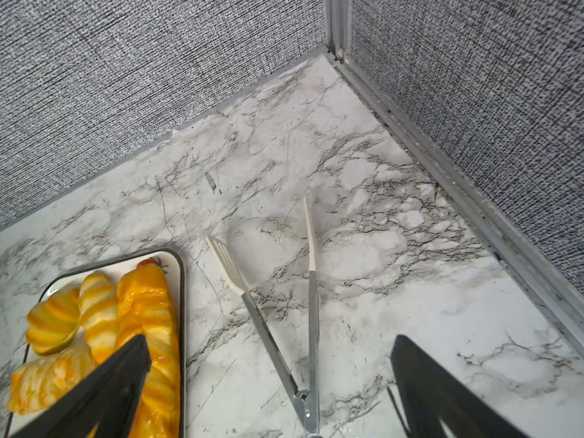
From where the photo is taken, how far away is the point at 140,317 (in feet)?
1.005

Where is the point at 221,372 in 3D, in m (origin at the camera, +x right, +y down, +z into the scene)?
(-0.090, 0.179, 0.307)

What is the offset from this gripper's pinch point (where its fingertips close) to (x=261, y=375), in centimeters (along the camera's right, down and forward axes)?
(-3.6, 12.7, 20.2)

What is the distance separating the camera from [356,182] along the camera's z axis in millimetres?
371

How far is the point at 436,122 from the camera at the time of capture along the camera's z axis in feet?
1.309

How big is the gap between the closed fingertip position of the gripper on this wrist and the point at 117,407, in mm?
55

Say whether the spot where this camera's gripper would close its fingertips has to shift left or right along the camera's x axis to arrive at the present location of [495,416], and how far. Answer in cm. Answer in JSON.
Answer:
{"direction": "right", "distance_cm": 4.7}

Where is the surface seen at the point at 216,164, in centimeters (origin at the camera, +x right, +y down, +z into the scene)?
(-13.8, -9.3, 43.3)

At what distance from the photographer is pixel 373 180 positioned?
0.368 m

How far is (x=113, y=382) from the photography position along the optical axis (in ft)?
0.217

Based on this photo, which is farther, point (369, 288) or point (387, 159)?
point (387, 159)

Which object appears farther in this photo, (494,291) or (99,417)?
(494,291)

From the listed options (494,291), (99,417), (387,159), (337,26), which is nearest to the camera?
(99,417)

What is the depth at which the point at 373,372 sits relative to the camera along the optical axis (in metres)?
0.281

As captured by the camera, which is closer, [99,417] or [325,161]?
[99,417]

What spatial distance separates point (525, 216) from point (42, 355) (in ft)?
2.273

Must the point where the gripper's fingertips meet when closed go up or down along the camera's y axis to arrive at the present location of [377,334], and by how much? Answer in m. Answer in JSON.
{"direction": "down", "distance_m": 0.075}

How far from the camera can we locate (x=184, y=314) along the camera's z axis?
0.327m

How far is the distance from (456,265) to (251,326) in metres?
0.260

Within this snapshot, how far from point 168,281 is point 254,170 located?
0.214m

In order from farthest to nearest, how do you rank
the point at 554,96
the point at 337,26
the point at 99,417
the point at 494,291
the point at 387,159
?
the point at 337,26
the point at 387,159
the point at 494,291
the point at 554,96
the point at 99,417

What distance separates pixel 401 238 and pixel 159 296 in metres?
0.325

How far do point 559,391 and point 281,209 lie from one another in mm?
335

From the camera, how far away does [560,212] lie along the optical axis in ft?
0.973

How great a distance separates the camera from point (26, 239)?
45.4 centimetres

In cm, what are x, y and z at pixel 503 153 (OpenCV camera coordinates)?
(26.2, -7.6, 32.5)

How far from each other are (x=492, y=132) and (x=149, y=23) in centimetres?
51.0
